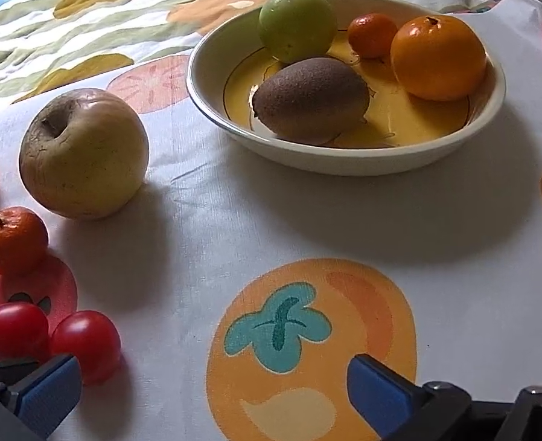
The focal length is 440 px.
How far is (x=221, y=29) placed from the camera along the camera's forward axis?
0.302 meters

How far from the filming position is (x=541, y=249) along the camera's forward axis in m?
0.201

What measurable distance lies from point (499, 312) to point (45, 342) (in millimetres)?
208

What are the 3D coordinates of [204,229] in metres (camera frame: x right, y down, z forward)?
(-0.034, 0.005, 0.228)

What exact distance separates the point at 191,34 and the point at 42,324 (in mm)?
683

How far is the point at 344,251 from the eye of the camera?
0.212m

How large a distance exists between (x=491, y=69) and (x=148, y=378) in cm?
26.0

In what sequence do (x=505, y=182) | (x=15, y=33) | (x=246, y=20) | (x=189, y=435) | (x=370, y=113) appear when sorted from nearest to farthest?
1. (x=189, y=435)
2. (x=505, y=182)
3. (x=370, y=113)
4. (x=246, y=20)
5. (x=15, y=33)

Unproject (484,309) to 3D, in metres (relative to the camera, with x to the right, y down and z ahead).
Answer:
(0.097, 0.038, 0.185)

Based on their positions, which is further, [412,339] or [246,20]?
[246,20]

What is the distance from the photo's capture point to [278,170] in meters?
0.250

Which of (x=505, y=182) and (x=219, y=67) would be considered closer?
(x=505, y=182)

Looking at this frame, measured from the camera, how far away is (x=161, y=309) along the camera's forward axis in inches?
7.88

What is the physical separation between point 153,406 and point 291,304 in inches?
2.91

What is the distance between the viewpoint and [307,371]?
0.576 feet

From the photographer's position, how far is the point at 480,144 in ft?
0.821

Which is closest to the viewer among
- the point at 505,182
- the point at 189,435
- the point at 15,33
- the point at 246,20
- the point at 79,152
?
the point at 189,435

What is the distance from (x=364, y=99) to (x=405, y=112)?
0.131 ft

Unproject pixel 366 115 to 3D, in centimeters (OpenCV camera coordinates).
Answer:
(5.9, -6.4, 26.7)

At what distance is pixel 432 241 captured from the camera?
0.210m

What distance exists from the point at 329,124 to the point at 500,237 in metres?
0.107

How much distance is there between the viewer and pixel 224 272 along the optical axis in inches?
8.29
